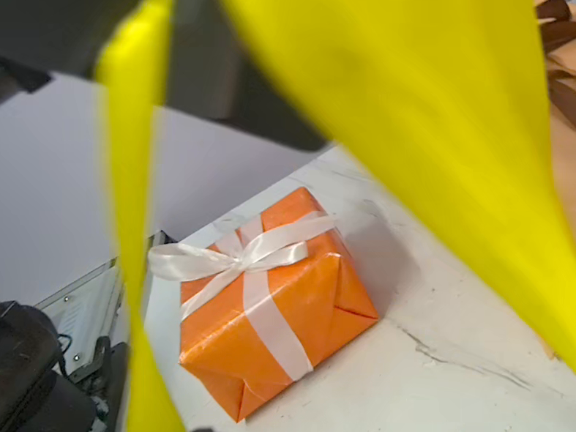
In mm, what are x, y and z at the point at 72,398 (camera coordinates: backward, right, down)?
(-507, -173, 143)

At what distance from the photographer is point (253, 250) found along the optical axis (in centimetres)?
42.7

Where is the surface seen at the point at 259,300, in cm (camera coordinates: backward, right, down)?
(-39.1, -1.6, 5.7)

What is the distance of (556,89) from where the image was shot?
267 mm

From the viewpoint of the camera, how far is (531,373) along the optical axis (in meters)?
0.30

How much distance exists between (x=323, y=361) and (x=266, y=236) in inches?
4.21

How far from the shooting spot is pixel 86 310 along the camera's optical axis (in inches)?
28.99

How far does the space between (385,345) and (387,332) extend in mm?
12

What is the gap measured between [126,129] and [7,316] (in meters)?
0.45

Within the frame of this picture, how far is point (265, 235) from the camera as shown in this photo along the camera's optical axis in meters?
0.43

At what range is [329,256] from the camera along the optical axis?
1.264 feet

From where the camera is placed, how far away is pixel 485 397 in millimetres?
314

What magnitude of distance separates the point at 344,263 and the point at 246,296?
7.7 centimetres

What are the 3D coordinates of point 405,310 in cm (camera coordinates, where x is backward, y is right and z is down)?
(-41.1, 10.0, 7.4)

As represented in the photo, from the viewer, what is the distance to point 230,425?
438mm

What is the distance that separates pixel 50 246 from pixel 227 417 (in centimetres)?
44.3

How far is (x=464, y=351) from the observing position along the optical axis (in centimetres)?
34.7

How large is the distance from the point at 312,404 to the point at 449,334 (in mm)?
117
